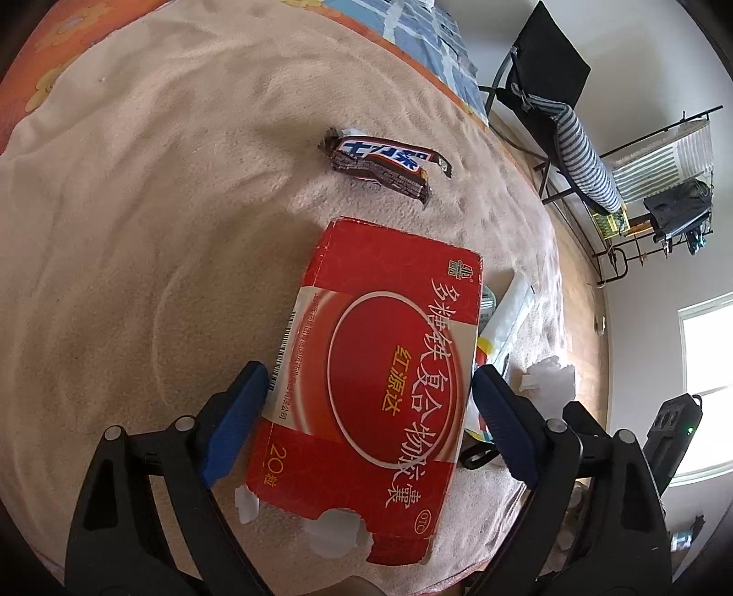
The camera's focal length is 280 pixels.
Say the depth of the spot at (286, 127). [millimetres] 144 millimeters
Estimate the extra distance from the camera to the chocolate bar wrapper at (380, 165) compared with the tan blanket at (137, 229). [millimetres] 57 millimeters
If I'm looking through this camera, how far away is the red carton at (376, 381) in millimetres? 104 millimeters
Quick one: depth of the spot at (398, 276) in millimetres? 122 millimeters
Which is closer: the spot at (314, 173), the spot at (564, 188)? the spot at (314, 173)
